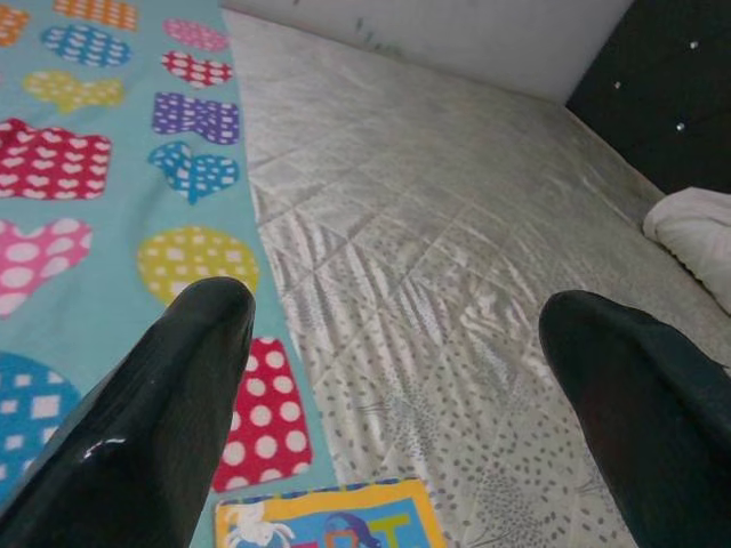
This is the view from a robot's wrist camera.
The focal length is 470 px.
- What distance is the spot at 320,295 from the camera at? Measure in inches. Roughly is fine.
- 23 in
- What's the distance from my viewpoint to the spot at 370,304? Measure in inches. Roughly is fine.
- 24 in
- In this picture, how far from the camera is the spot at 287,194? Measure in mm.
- 708 mm
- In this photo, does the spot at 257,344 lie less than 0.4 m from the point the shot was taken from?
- no
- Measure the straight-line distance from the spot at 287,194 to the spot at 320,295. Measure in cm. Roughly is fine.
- 21 cm
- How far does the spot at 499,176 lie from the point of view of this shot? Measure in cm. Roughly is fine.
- 106 cm
